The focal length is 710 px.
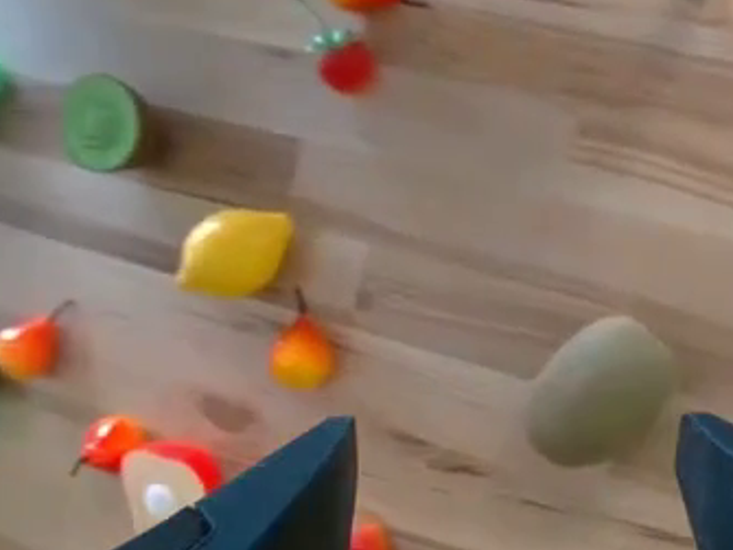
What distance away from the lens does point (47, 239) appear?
44.2 centimetres

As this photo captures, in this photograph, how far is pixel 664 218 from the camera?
1.025 ft

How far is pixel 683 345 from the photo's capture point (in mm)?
307

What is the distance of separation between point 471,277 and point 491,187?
45mm

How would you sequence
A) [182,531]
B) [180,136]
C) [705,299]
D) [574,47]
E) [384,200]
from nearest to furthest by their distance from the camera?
[182,531], [705,299], [574,47], [384,200], [180,136]

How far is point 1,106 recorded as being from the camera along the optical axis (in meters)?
0.457

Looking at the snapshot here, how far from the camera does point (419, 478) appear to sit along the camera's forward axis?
353 millimetres

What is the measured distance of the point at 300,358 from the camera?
35.2cm

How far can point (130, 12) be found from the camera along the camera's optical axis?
424 millimetres

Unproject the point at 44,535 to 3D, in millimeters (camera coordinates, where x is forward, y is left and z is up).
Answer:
(439, 189, -156)

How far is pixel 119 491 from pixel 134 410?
4.8 cm

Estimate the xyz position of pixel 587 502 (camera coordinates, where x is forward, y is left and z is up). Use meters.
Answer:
(0.321, -0.106, -0.109)

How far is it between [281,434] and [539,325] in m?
0.150

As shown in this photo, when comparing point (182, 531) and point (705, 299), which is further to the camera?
point (705, 299)

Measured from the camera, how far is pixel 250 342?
0.391 meters

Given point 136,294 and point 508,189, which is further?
point 136,294

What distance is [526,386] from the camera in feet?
1.096

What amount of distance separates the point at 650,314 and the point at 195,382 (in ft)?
0.804

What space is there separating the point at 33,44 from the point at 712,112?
1.248 ft

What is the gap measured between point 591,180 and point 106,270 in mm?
275

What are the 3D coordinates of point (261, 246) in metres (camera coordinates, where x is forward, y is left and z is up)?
(0.358, 0.050, 0.013)

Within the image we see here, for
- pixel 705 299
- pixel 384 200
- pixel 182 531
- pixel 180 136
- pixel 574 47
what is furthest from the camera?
pixel 180 136

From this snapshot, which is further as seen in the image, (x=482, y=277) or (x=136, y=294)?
(x=136, y=294)
